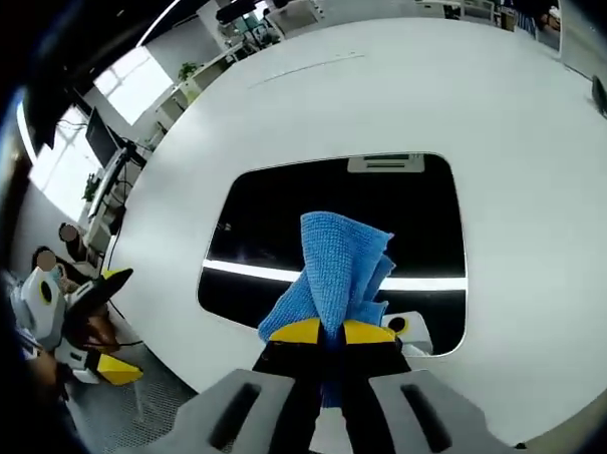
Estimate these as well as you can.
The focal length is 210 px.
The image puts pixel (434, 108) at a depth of 184 mm.
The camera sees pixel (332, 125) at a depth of 229 mm.
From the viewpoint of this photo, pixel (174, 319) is 198 mm away.
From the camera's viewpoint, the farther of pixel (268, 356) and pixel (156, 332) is pixel (156, 332).
